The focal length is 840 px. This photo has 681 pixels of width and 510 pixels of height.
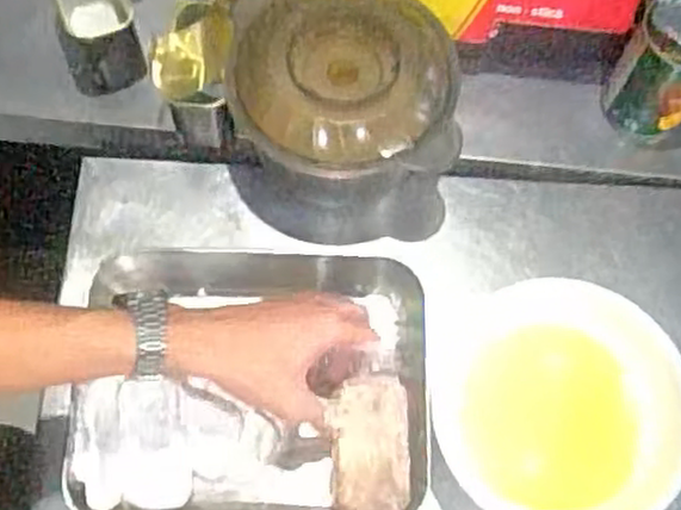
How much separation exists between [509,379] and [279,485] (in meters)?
0.187

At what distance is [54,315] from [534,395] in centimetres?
34.3

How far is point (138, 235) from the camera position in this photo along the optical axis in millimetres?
704

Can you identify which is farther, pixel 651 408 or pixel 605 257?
pixel 605 257

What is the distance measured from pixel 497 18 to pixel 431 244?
0.197 metres

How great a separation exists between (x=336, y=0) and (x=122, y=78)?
0.693 feet

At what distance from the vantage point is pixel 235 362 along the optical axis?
523 mm

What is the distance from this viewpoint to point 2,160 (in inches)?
30.97

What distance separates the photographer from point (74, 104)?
75.4 centimetres

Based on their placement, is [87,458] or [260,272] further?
[260,272]

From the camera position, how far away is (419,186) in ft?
2.346

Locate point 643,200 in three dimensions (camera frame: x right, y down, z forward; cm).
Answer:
(26.2, -4.7, 73.0)

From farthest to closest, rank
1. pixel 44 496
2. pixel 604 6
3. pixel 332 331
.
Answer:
pixel 604 6, pixel 44 496, pixel 332 331

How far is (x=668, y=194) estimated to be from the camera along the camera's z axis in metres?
0.727

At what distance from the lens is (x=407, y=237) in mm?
715

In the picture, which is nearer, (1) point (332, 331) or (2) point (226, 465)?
(1) point (332, 331)

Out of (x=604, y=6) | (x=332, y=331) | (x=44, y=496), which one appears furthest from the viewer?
(x=604, y=6)

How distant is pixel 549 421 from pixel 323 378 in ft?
0.546

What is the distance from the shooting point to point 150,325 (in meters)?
0.501

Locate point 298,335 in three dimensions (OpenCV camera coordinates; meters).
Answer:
(-0.027, 0.052, 0.537)

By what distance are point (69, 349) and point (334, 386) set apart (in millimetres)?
205

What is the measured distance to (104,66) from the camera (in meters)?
0.740

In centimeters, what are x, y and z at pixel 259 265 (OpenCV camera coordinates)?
(-6.5, 0.8, 66.9)
